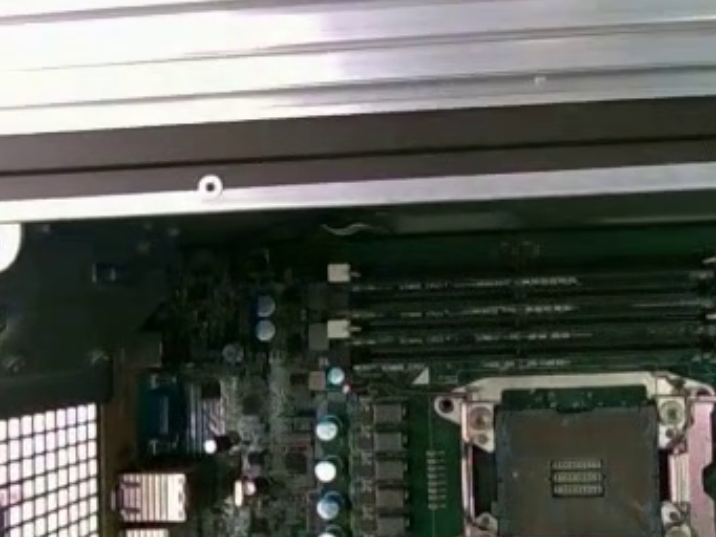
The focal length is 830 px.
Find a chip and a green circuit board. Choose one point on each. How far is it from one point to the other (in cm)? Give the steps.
Chip: pixel (576, 468), depth ≈ 30.1 cm
Green circuit board: pixel (347, 332), depth ≈ 29.3 cm
Offset in the image plane ≈ 9.6 cm
Depth offset = 30.1 - 29.3 = 0.8 cm
Total distance = √(offset in the image plane² + depth offset²) = √(9.6² + 0.8²) = 9.6 cm
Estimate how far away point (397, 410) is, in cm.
30.3
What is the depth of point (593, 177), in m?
0.163
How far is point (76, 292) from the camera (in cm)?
22.3
